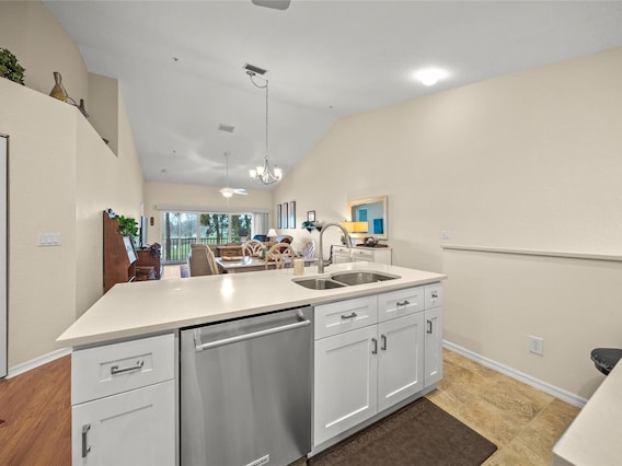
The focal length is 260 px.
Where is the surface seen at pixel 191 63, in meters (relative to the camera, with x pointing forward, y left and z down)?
(3.43, 1.54, -2.18)

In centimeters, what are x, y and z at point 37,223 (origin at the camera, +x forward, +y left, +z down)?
(230, 234, -8)

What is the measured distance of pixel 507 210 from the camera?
98.2 inches

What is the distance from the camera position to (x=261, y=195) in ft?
31.3

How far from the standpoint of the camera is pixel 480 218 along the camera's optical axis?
107 inches

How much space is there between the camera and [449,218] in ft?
9.98

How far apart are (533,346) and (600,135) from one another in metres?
1.75

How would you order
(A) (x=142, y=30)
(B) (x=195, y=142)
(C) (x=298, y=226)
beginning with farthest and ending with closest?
(C) (x=298, y=226), (B) (x=195, y=142), (A) (x=142, y=30)

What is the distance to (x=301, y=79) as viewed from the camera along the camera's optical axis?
3437 millimetres

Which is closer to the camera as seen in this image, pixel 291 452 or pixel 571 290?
pixel 291 452

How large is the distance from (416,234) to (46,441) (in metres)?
3.69

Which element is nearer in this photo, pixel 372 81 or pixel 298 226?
pixel 372 81

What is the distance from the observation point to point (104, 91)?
3.82 meters

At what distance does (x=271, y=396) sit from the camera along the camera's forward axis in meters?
1.30

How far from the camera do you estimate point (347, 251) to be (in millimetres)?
4357

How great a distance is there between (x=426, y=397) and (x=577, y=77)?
9.24ft

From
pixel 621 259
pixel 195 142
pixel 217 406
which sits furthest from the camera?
pixel 195 142

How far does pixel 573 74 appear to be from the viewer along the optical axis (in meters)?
2.10

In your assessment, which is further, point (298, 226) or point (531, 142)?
point (298, 226)

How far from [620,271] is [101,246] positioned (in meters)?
4.90

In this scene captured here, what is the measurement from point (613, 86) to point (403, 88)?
187cm

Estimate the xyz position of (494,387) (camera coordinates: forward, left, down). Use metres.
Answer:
(2.16, -1.53, 1.29)

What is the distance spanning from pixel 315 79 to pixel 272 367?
3.39 meters
